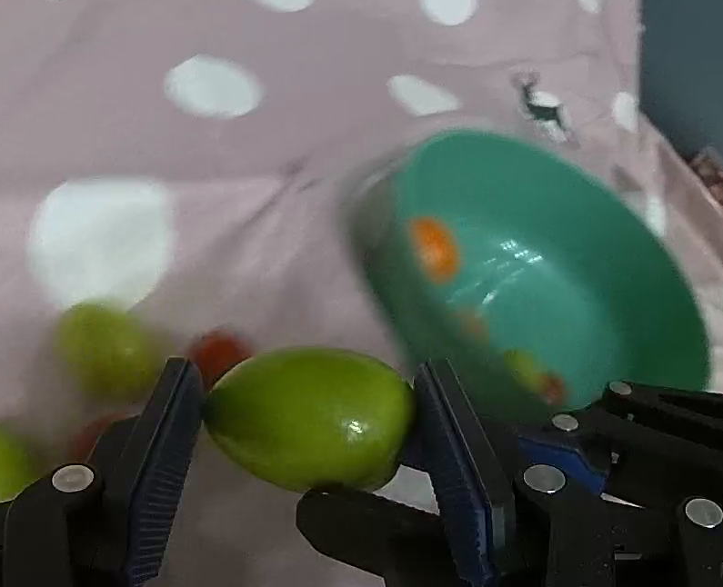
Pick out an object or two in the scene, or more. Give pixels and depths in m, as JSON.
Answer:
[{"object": "pink dotted cloth", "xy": [97, 79], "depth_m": 0.321}, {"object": "green bowl", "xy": [632, 323], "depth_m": 0.342}, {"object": "green mango", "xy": [309, 416], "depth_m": 0.108}]

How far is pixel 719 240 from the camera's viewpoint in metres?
0.622

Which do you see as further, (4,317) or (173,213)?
(173,213)

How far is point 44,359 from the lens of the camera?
205mm

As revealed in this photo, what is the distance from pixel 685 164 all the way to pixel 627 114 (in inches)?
4.15

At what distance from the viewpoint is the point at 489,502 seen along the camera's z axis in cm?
7.7

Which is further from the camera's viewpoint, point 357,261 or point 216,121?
point 216,121

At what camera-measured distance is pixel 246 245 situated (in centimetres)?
26.7

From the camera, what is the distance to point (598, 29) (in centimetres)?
61.0

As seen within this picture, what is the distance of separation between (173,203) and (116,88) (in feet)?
0.432

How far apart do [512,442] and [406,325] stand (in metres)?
0.153

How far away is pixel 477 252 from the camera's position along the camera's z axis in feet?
1.173

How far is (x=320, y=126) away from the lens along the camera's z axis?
0.392 meters

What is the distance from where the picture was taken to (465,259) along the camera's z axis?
0.350m

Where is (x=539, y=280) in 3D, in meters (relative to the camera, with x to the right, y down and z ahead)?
(0.122, -0.007, 0.372)

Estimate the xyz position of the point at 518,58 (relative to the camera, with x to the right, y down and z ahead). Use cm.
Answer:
(19.0, -27.0, 60.0)

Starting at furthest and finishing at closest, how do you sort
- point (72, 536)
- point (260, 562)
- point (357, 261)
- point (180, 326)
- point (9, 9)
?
point (9, 9) → point (357, 261) → point (180, 326) → point (260, 562) → point (72, 536)

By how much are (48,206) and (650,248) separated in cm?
34.8
